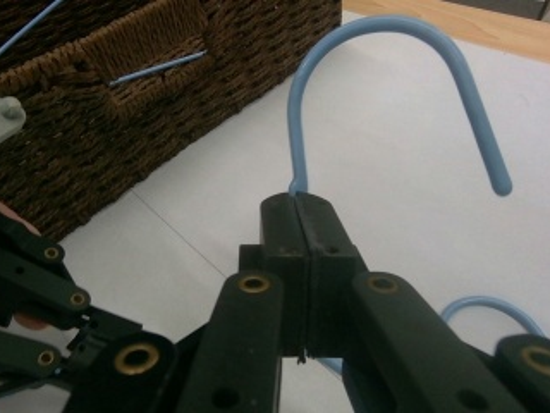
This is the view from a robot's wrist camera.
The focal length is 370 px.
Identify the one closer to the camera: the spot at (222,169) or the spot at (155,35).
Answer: the spot at (155,35)
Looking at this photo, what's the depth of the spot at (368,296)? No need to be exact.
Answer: 7 cm
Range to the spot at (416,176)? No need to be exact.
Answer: 25 cm
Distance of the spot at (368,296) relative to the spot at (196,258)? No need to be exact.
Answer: 18 cm
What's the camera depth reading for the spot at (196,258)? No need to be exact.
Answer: 24 cm
